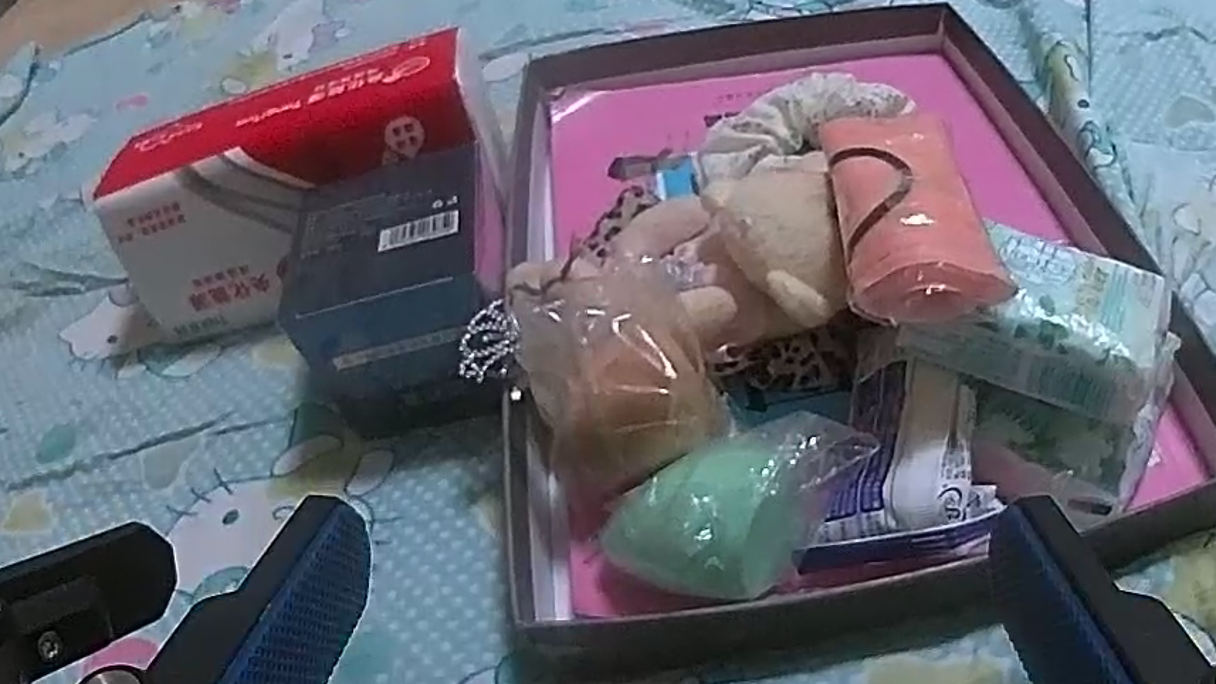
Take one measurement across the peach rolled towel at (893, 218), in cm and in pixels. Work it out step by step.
True span: about 4.1 cm
Edge pixels: (837, 228), (976, 204)
Span in the image = sqrt((976 - 837)^2 + (228 - 204)^2) = 141 px
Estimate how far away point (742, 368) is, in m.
0.286
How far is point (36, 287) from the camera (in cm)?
39.8
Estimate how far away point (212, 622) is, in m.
0.081
